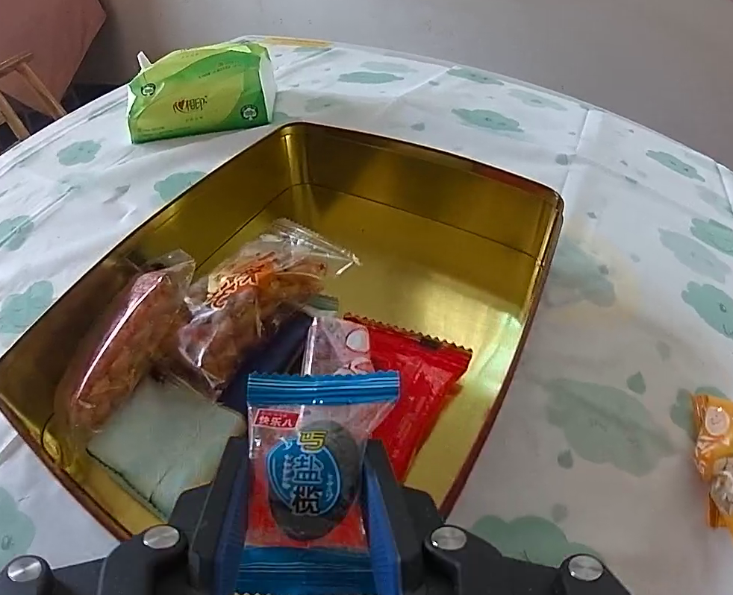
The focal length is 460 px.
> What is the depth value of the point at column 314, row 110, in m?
0.409
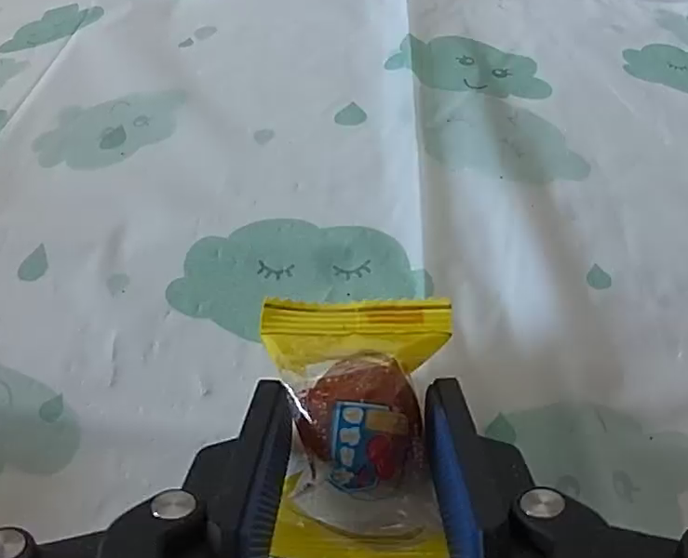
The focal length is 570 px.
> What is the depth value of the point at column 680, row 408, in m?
0.124
